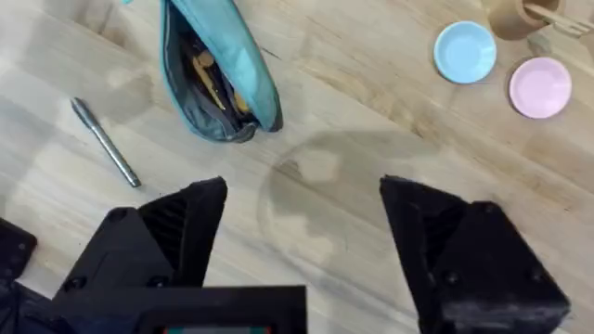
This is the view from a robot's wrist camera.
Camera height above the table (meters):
0.461
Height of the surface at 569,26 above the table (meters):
0.085
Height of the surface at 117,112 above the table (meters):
0.000
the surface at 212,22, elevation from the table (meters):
0.079
